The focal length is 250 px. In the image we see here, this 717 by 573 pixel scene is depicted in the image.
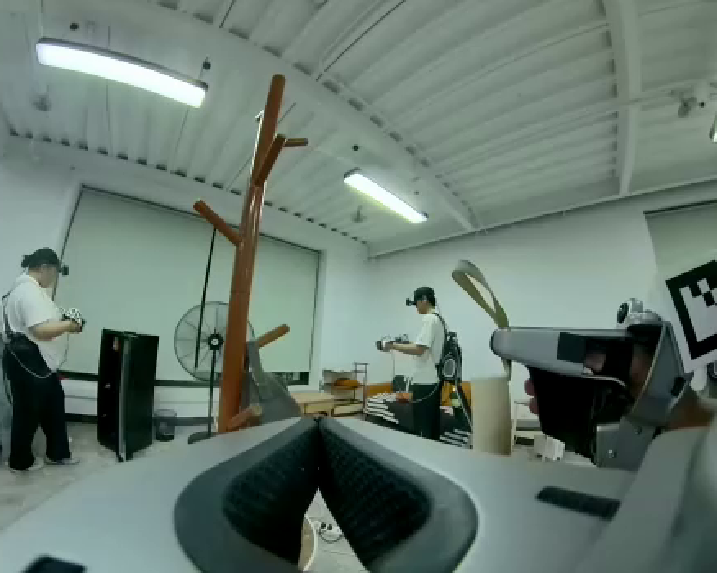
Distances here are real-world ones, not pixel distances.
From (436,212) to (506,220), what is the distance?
1.054 m

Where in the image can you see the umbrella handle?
(478, 290)

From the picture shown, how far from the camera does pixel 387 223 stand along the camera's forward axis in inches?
167.88

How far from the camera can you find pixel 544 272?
10.763 feet

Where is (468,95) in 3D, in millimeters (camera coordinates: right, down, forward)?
(988, -1616, 1791)

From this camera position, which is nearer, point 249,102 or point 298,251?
point 249,102

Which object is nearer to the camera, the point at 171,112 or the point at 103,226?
the point at 171,112

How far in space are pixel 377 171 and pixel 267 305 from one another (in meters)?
2.589

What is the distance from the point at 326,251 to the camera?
445.2 centimetres

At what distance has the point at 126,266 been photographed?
7.771 ft

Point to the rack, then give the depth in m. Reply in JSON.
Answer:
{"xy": [244, 262], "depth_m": 0.417}

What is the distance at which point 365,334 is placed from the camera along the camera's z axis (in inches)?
197.35

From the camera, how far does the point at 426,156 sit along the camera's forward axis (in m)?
2.613

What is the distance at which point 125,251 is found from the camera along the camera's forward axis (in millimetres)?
2359

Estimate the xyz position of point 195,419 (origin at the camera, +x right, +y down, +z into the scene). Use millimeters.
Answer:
(-2202, 1863, 2693)

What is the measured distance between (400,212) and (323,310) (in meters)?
2.207

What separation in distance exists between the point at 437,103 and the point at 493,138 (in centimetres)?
76.4

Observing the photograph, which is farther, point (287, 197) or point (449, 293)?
point (449, 293)

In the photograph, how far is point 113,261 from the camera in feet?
7.382
